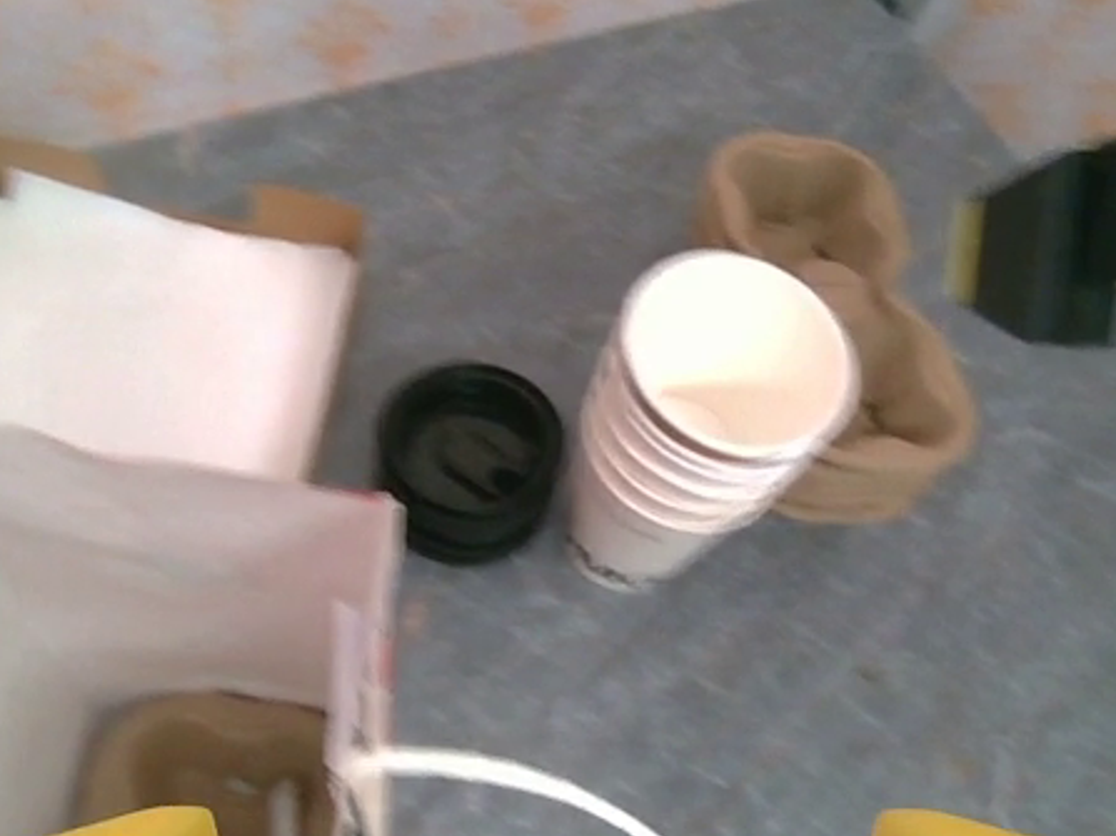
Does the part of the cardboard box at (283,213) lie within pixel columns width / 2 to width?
no
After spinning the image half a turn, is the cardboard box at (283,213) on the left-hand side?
no
